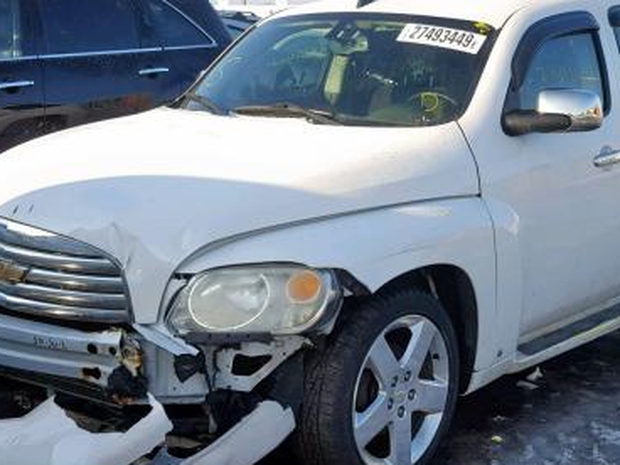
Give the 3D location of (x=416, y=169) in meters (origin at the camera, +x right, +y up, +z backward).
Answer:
(0.38, 0.23, -3.77)

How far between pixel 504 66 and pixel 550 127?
0.33m

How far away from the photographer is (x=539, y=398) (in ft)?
15.5

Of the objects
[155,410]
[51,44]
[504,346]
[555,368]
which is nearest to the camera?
[155,410]

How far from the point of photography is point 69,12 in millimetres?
6866

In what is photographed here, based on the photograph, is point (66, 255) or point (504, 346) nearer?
point (66, 255)

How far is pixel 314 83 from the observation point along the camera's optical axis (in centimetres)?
449

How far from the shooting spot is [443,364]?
3822 mm

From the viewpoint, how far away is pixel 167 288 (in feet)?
10.4

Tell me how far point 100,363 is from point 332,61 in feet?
6.51

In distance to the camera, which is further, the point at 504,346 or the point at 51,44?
the point at 51,44

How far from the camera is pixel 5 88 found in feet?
21.2

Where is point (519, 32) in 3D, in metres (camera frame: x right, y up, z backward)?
(0.88, 0.83, -4.39)

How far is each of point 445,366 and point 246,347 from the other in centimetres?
92

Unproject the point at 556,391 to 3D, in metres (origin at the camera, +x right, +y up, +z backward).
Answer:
(1.12, -0.72, -4.81)

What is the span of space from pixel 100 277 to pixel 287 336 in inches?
23.4

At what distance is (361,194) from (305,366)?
0.61 meters

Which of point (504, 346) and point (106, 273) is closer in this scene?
point (106, 273)

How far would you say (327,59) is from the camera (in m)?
4.58

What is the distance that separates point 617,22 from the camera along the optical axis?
498 centimetres

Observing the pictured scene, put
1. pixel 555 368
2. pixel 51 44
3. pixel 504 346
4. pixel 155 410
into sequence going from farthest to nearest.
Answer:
pixel 51 44
pixel 555 368
pixel 504 346
pixel 155 410

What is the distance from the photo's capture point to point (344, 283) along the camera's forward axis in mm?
3338

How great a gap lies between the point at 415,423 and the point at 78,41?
13.4 ft
